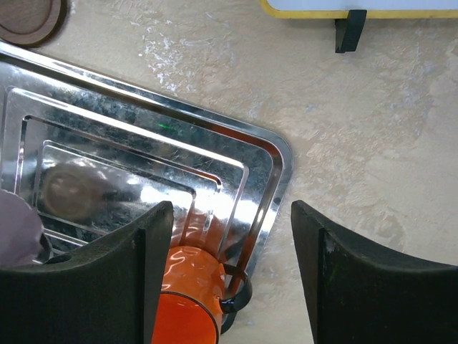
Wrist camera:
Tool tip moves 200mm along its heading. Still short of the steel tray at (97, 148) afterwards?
no

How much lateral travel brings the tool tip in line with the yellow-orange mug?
33mm to the left

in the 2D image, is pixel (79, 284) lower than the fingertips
yes

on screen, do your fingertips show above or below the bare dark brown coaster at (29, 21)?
below

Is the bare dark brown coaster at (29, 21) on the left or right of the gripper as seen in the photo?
left

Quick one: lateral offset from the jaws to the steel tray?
144mm to the left

